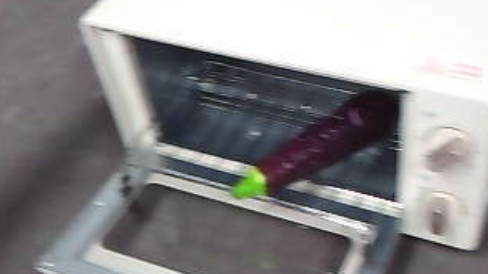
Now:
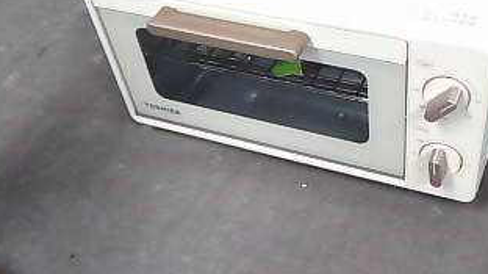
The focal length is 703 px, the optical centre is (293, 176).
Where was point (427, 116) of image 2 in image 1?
[430, 165]
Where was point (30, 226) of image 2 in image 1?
[24, 265]
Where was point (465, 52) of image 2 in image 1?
[468, 103]
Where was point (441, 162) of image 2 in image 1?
[444, 210]
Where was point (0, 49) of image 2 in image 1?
[0, 82]
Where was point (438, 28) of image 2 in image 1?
[441, 78]
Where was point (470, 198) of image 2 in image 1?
[472, 246]
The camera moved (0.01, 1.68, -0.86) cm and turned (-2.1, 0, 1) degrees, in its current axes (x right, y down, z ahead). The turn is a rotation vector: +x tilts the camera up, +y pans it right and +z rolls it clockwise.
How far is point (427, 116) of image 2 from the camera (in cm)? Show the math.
Match in image 1: (430, 165)
Lens distortion: small
Without the rotation = (430, 165) rotated by (2.1, 0, -1) degrees = (430, 137)
Shift in y = 137 - 116 = 21 px
Pixels from centre = 137 - 176 = -39 px
Depth = (focal length * move down - pixels from centre * move ahead) / shift = (703 * 1.68 - (-39) * (-0.86)) / 21 = (1181.04 - 33.54) / 21 = 1147.5 / 21 = 54.6 cm
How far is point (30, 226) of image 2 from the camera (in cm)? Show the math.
Match in image 1: (24, 265)
Lens distortion: small
Without the rotation = (24, 265) rotated by (2.1, 0, -1) degrees = (26, 244)
Shift in y = 244 - 226 = 18 px
Pixels from centre = 244 - 176 = 68 px
Depth = (focal length * move down - pixels from centre * move ahead) / shift = (703 * 1.68 - 68 * (-0.86)) / 18 = (1181.04 - (-58.48)) / 18 = 1239.52 / 18 = 68.9 cm
